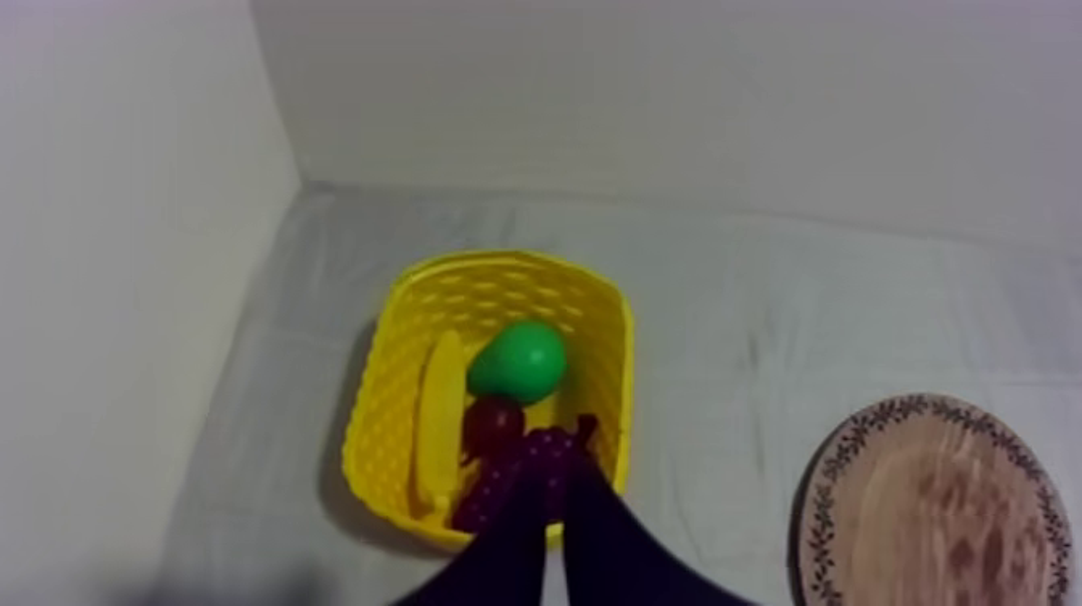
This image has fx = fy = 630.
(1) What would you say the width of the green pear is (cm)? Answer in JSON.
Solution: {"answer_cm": 7.8}
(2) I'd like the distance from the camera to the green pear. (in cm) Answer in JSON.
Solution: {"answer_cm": 49.5}
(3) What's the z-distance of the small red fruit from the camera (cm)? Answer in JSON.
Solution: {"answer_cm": 48.3}
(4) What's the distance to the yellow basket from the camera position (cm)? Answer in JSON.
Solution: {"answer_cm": 43.2}
